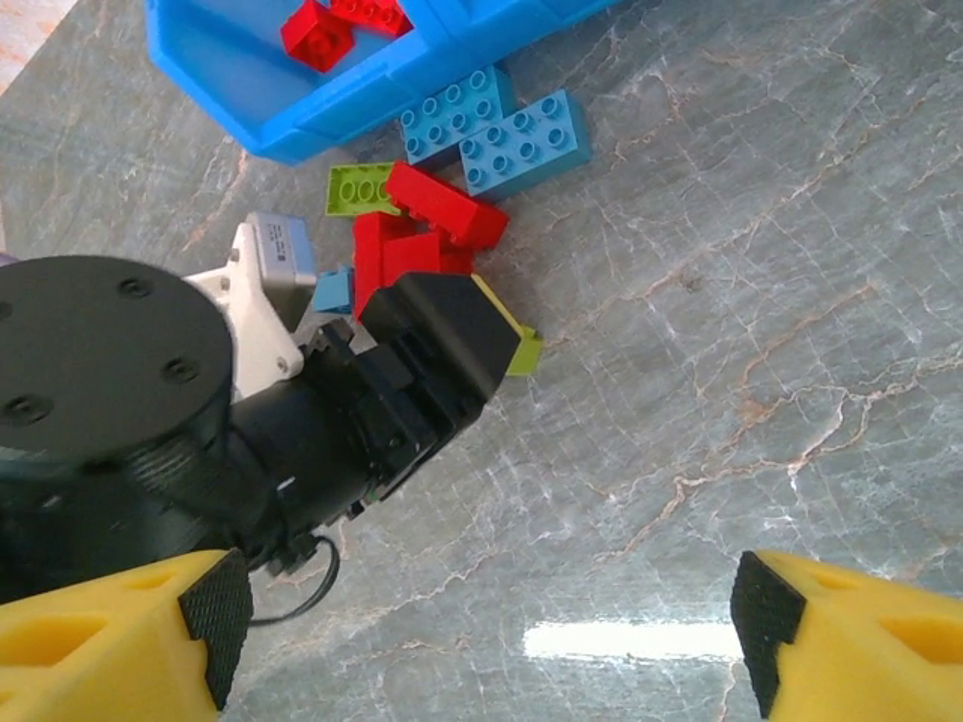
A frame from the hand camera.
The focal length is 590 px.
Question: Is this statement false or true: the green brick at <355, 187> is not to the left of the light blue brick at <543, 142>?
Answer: False

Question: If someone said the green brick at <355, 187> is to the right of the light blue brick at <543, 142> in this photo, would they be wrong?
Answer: Yes

